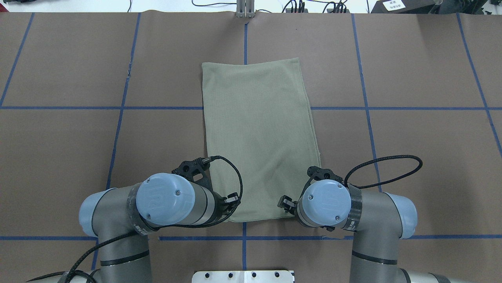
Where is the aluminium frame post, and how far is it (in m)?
(245, 8), 0.991 m
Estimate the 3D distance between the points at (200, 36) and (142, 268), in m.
0.811
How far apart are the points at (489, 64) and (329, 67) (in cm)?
57.3
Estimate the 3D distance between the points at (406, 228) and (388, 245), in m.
0.045
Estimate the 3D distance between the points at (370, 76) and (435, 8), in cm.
52.6
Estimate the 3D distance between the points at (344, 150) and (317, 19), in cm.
52.0
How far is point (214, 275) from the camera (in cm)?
71.0
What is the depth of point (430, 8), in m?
1.118
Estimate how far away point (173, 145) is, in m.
0.855
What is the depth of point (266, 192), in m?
0.787
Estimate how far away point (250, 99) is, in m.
0.901
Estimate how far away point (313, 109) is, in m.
0.895
